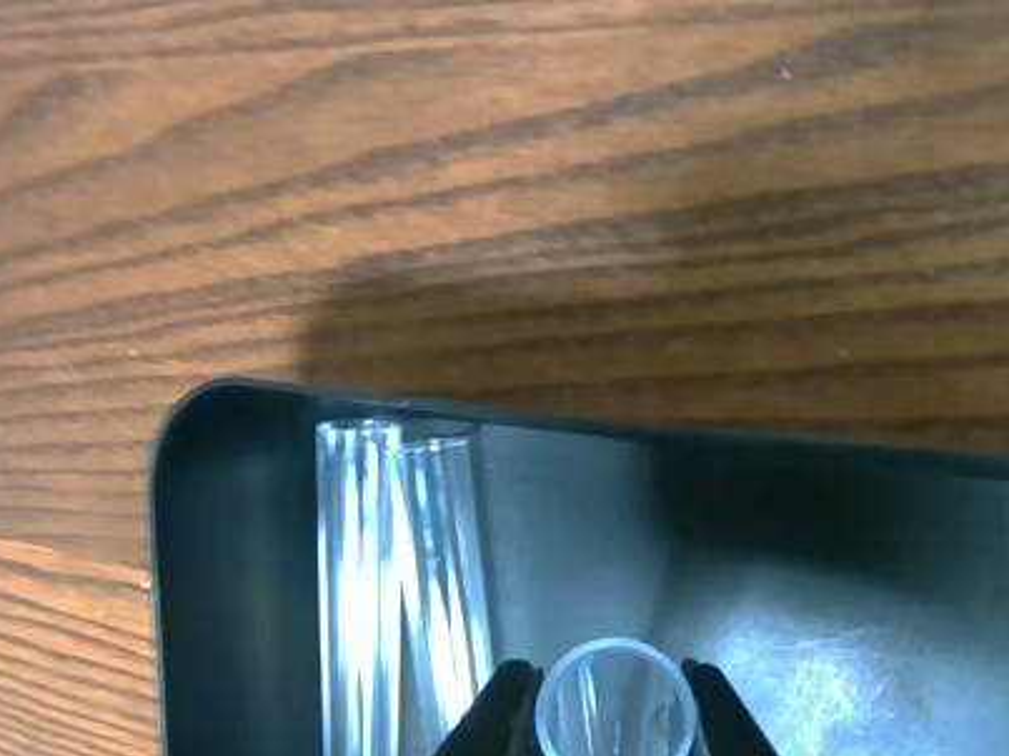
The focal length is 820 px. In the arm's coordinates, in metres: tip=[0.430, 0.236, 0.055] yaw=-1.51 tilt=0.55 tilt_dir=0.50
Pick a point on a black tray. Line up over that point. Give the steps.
Black tray: pixel (224, 624)
Going straight down, the gripper lands at: (728, 568)
Offset right in the picture ≈ -0.096 m
Offset up in the picture ≈ -0.011 m
Picture right, in the arm's axes = (cos(yaw), sin(yaw)) = (cos(-1.51), sin(-1.51)) = (0.061, -0.998)
Picture up, in the arm's axes = (-sin(yaw), cos(yaw)) = (0.998, 0.061)
Move = offset right × picture right + offset up × picture up = -0.096 × (0.061, -0.998) + (-0.011) × (0.998, 0.061) = (-0.017, 0.095) m
New position = tip + move = (0.430, 0.236) + (-0.017, 0.095) = (0.413, 0.331) m
Length of the move = √((-0.017)² + 0.095²) = 0.097 m
Lined up to begin with (within 0.02 m)? 0.097 ≥ 0.02, so no
